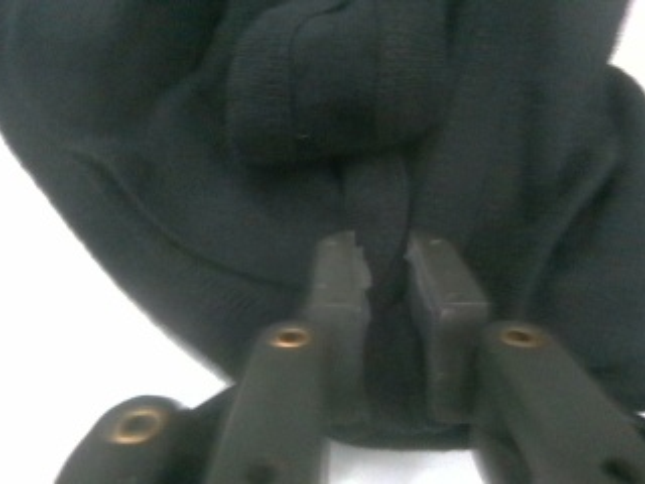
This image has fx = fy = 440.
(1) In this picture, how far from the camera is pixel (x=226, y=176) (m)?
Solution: ~0.124m.
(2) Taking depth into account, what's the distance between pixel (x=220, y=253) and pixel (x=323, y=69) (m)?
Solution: ~0.053m.
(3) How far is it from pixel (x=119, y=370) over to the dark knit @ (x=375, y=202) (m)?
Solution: ~0.093m.
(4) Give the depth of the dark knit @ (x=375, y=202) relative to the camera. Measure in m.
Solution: ~0.109m.
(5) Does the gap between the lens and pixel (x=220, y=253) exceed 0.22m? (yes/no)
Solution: No.
